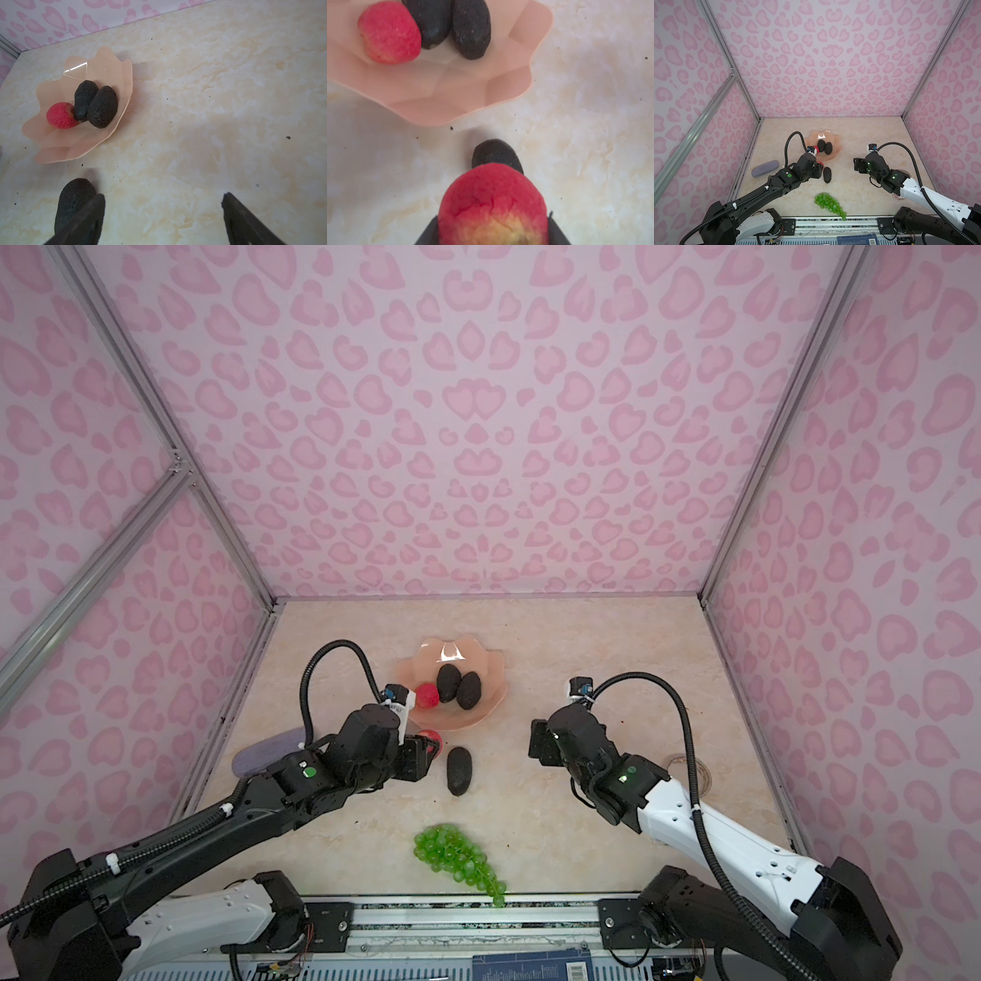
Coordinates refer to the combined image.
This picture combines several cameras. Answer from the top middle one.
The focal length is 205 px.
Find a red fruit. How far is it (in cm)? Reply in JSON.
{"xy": [389, 32], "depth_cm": 18.2}
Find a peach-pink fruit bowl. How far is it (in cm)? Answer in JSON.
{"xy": [427, 100], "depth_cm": 20.3}
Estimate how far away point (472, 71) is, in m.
0.25
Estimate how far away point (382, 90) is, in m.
0.19
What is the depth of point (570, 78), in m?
0.31
